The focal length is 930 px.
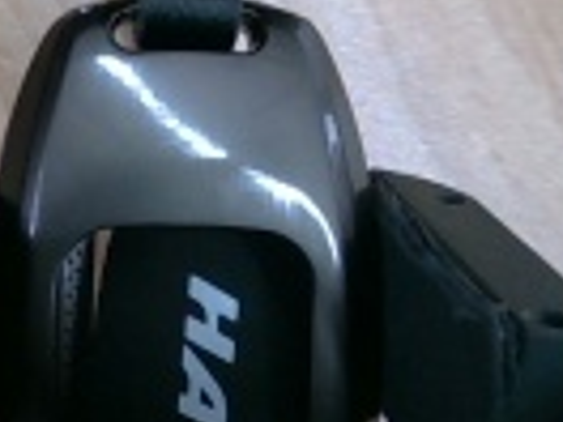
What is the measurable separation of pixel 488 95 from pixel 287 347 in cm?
6.5

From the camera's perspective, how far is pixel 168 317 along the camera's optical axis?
0.083m

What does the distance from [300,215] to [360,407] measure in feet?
0.061

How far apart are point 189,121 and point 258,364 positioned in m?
0.022

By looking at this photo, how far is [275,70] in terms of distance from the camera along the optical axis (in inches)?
3.31

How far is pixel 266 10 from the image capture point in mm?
86

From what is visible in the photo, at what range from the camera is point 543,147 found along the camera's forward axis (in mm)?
137

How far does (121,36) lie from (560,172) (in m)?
0.076

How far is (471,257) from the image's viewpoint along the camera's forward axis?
0.082 metres

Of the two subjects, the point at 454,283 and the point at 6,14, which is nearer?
the point at 454,283

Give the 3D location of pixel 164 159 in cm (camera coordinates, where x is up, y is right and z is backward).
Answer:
(0.4, -1.0, -8.1)

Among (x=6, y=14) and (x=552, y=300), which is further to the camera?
(x=6, y=14)

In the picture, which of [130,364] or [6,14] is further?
[6,14]

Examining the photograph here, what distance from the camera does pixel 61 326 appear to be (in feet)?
0.266

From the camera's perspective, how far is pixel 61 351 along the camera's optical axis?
0.267 ft

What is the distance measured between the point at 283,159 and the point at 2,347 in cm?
3.1

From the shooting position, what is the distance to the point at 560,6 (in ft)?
0.456

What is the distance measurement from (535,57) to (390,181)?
5.2 centimetres

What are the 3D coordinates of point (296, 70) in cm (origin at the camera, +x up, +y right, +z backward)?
(1.3, 0.1, -8.5)

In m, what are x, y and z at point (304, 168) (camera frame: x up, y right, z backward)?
(0.004, 0.002, -0.084)

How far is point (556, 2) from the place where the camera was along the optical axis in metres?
0.139
